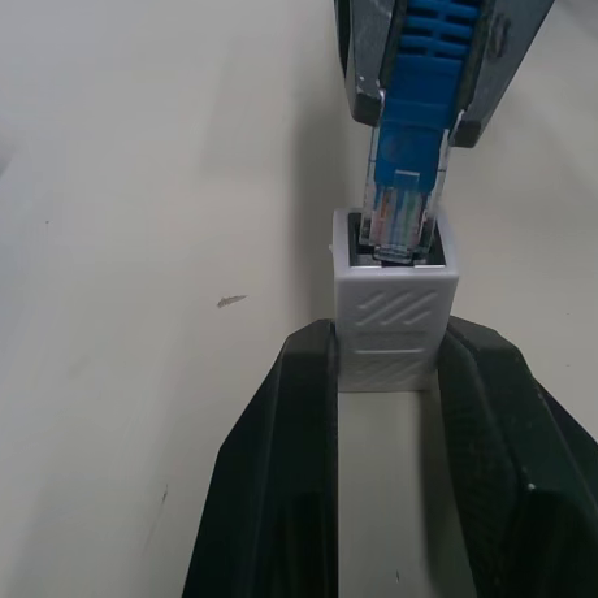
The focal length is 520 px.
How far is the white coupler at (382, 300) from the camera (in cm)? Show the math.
True span ~ 2.0 cm
Opposite edges: (334, 300), (453, 300)
Span in pixels = 453 - 334 = 119 px
Distance from the camera = focal length * true span / span in pixels = 520 * 2.0 / 119 = 8.7 cm
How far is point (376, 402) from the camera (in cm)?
10.2
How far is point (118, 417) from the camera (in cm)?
10.4
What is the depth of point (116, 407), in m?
0.105
